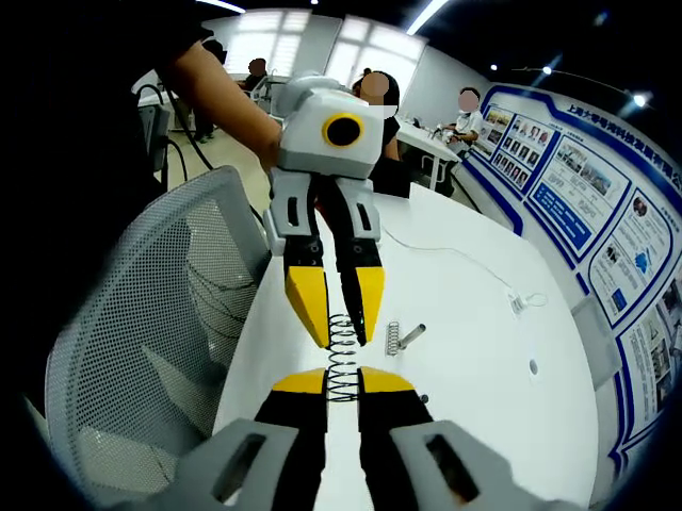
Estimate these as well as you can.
[request] Relative to the camera, is the loose spring near x=393, y=336 farther off than point x=216, y=138?
[reply] No.
[request] Give me the depth of point x=199, y=379. (Unit: centimeters)
[reply] 22.6 cm.
[request] From the camera, how far is point x=221, y=335? (Unit: centimeters)
[reply] 27.8 cm.
[request] Estimate depth: point x=295, y=238. (Unit: centimeters)
[reply] 13.8 cm.
